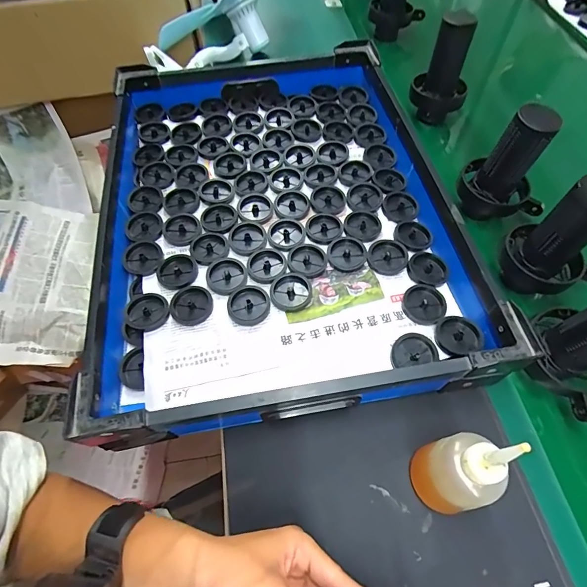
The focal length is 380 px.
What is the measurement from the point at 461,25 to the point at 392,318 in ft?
1.603

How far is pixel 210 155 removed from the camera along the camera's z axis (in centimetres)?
64.3

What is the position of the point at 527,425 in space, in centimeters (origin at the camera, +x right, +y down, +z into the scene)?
(26.1, 14.7, 42.0)

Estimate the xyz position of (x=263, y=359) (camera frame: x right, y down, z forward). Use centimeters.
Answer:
(-3.5, 7.7, 43.9)

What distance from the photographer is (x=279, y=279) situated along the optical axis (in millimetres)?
497

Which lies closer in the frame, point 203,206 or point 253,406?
point 253,406

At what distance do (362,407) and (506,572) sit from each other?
193 millimetres

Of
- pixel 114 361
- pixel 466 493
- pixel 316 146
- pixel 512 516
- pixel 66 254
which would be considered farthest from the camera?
pixel 66 254

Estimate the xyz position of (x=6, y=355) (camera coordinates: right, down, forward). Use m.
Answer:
(-0.612, 0.132, 0.805)

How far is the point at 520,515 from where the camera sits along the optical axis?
37.1 cm

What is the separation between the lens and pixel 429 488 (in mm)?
378

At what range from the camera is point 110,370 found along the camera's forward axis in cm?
44.2

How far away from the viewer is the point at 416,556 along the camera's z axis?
355 mm

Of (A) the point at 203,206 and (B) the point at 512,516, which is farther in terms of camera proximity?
(A) the point at 203,206

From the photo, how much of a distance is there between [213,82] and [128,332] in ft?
1.640

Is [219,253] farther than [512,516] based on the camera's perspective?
Yes

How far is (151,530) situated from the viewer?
11.92 inches

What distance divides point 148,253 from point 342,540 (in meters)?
0.417

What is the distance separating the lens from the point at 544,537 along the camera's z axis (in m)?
0.360

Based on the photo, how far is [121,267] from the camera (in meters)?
0.511

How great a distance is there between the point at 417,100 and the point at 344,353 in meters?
0.530

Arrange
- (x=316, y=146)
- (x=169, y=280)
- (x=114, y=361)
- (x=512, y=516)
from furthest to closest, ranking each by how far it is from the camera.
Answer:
(x=316, y=146), (x=169, y=280), (x=114, y=361), (x=512, y=516)

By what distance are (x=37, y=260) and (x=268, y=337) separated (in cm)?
63.7
